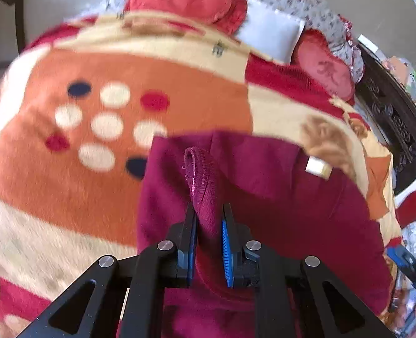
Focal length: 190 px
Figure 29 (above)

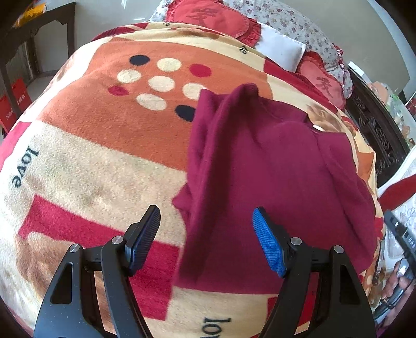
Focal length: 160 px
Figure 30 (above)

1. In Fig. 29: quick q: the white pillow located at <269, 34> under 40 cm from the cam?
No
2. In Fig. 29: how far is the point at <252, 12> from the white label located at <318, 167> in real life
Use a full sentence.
The estimated distance from the point at <252, 12> to the white label located at <318, 167> is 62.5 cm.
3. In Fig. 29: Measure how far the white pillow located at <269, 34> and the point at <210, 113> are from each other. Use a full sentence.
The real-world distance between the white pillow located at <269, 34> and the point at <210, 113> is approximately 57.2 cm.
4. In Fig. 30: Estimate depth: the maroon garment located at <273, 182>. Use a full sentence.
Seen from the camera, the maroon garment located at <273, 182> lies at a depth of 14.7 cm.
